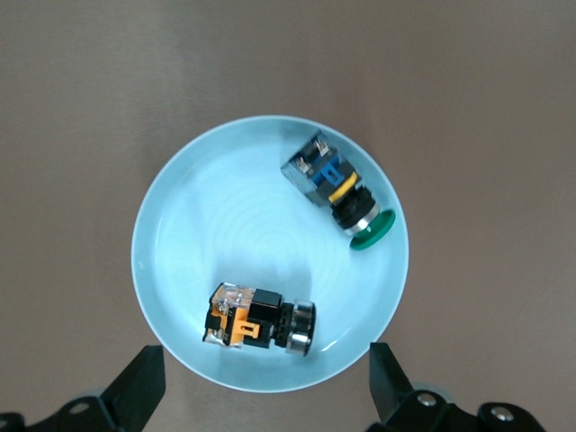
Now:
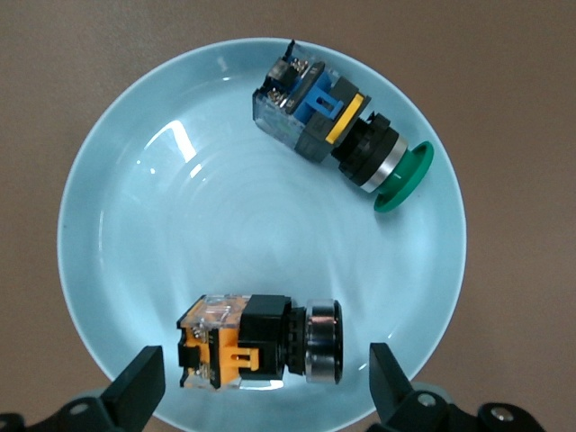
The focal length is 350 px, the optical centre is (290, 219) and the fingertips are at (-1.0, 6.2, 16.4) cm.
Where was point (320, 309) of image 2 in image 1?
[303, 306]
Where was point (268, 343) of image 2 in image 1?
[266, 322]
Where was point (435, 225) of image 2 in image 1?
[387, 264]
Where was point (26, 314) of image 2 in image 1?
[94, 276]
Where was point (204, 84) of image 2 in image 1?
[251, 137]
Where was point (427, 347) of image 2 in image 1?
[367, 344]
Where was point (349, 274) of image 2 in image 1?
[324, 286]
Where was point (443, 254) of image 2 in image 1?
[389, 284]
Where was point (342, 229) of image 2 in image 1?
[325, 254]
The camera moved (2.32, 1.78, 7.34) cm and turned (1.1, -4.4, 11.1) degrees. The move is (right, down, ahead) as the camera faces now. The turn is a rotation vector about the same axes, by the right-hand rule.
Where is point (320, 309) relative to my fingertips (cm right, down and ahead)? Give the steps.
In image 1: (303, 306)
Lens distortion: small
With the camera's turn undone = (303, 306) rotated by (-1.1, 4.4, -11.1) degrees = (347, 307)
Disparity in x = 347 - 320 = 27 px
Pixels from centre = 347 - 290 = 57 px
Depth = (focal length * move right - pixels from centre * move ahead) / disparity = (350 * 2.32 - 57 * 7.34) / 27 = (812 - 418.38) / 27 = 393.62 / 27 = 14.6 cm
Right of the camera = (x - centre x) * depth / focal length = (320 - 290) * 14.6 / 350 = 1.3 cm
Down from the camera = (y - centre y) * depth / focal length = (309 - 219) * 14.6 / 350 = 3.8 cm
Offset = (right, down, depth) - fingertips = (1.3, 3.8, 14.6) - (-1.0, 6.2, 16.4) = (2.3, -2.4, -1.8) cm
Between the fingers? no
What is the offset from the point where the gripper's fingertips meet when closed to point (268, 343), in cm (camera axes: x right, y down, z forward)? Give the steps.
In image 1: (266, 322)
Lens distortion: small
With the camera's turn undone = (266, 322) rotated by (-1.1, 4.4, -11.1) degrees = (314, 329)
Disparity in x = 314 - 268 = 46 px
Pixels from centre = 314 - 290 = 24 px
Depth = (focal length * move right - pixels from centre * move ahead) / disparity = (350 * 2.32 - 24 * 7.34) / 46 = (812 - 176.16) / 46 = 635.84 / 46 = 13.8 cm
Right of the camera = (x - centre x) * depth / focal length = (268 - 290) * 13.8 / 350 = -0.9 cm
Down from the camera = (y - centre y) * depth / focal length = (343 - 219) * 13.8 / 350 = 4.9 cm
Offset = (right, down, depth) - fingertips = (-0.9, 4.9, 13.8) - (-1.0, 6.2, 16.4) = (0.1, -1.3, -2.6) cm
Between the fingers? maybe
